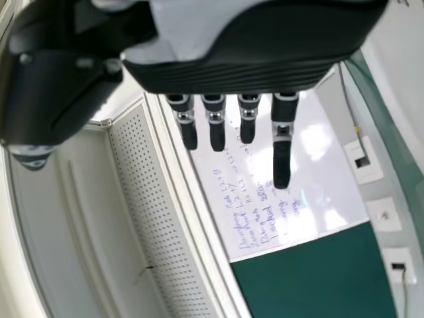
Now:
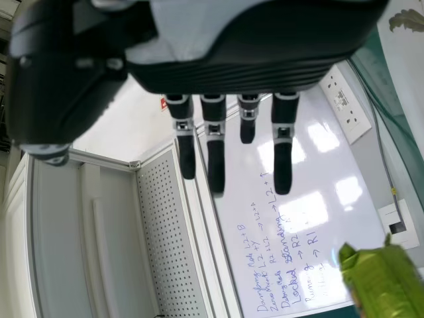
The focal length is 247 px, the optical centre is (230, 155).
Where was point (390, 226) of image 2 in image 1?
[356, 161]
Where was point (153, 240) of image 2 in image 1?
[132, 194]
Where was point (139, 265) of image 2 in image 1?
[122, 220]
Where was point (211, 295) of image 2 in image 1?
[195, 239]
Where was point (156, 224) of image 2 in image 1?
[133, 179]
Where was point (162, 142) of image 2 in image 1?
[132, 98]
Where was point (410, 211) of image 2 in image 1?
[373, 147]
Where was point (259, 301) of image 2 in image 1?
[240, 239]
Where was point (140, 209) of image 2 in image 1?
[115, 166]
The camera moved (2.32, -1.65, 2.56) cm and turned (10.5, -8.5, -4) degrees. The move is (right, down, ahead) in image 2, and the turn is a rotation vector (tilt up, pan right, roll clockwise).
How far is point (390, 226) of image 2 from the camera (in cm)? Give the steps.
In image 1: (356, 161)
Lens distortion: too large to triangulate
Depth ≈ 37.9 cm
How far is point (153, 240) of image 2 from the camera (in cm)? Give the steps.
In image 1: (132, 194)
Lens distortion: too large to triangulate
Depth ≈ 62.8 cm
